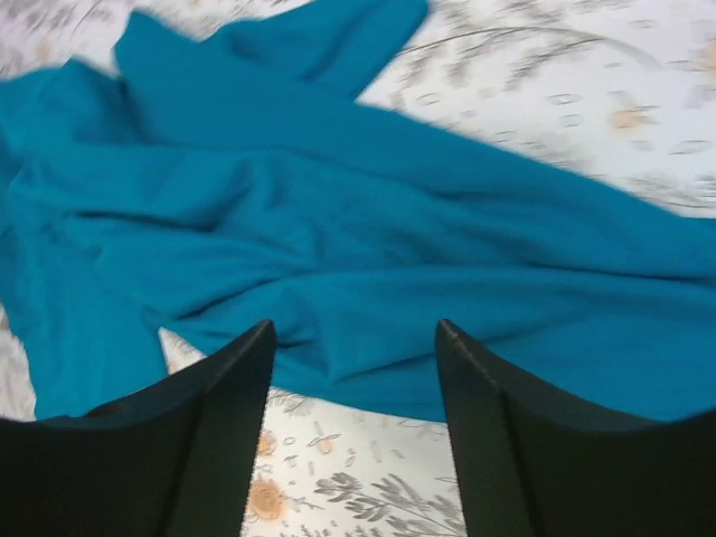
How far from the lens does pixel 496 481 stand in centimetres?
8.2

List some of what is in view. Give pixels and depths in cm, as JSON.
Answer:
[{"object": "teal shirt", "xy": [358, 224], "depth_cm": 25.2}]

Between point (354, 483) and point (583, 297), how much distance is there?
0.169 m

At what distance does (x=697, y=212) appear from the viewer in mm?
189

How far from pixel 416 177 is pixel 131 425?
20.0 centimetres

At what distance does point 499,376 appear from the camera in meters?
0.095

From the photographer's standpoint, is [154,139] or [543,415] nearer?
[543,415]

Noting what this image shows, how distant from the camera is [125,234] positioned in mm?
297

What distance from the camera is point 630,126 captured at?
198 millimetres

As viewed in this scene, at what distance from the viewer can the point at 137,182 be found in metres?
0.290

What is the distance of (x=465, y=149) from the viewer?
0.224m

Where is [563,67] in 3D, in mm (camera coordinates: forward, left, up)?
(209, -98, 99)

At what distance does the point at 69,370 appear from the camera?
0.370 meters

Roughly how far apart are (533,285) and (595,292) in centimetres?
2.8

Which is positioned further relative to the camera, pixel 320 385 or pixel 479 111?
pixel 320 385

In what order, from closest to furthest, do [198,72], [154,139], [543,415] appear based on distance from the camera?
[543,415]
[198,72]
[154,139]

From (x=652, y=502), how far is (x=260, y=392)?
0.322 ft

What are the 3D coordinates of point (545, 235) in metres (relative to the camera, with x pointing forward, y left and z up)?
(0.214, -0.091, 0.019)
